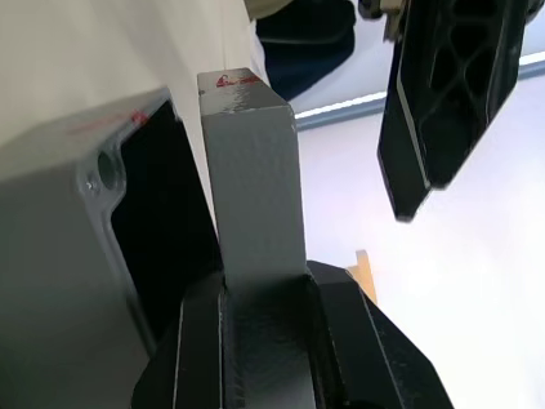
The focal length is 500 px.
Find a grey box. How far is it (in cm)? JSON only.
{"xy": [250, 130], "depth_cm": 8.2}
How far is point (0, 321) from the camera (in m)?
0.102
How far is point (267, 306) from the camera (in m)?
0.092
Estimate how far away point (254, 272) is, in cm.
9.0
